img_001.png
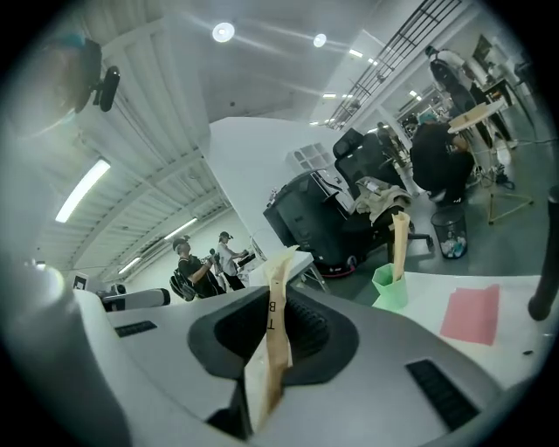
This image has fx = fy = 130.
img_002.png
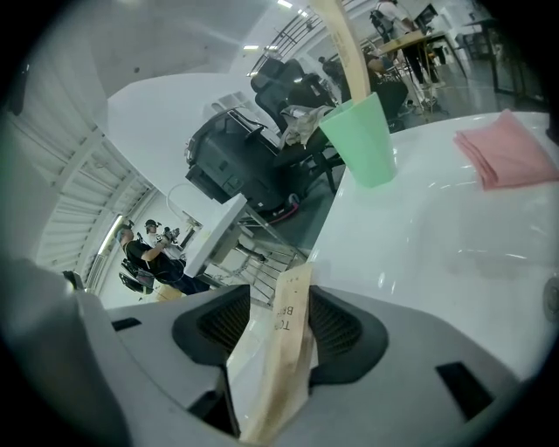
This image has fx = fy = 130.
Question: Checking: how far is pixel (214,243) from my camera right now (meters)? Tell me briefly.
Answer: Roughly 0.60 m.

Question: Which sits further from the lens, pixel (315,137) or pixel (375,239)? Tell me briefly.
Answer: Probably pixel (315,137).

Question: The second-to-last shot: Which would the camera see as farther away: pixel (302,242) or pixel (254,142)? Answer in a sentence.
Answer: It's pixel (254,142).

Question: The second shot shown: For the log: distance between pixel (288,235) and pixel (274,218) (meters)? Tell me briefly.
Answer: Just about 0.25 m.

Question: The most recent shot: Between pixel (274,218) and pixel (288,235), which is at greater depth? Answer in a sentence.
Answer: It would be pixel (274,218).

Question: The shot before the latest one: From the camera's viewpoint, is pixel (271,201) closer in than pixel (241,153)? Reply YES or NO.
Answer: YES

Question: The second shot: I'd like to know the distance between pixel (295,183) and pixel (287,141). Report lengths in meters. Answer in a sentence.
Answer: My estimate is 0.39 m.

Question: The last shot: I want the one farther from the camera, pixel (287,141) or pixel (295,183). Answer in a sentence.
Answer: Pixel (295,183) is the farther one.

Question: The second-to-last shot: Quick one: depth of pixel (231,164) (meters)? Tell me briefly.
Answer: Roughly 1.69 m.

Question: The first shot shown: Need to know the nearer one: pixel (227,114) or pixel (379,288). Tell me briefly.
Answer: Pixel (379,288).

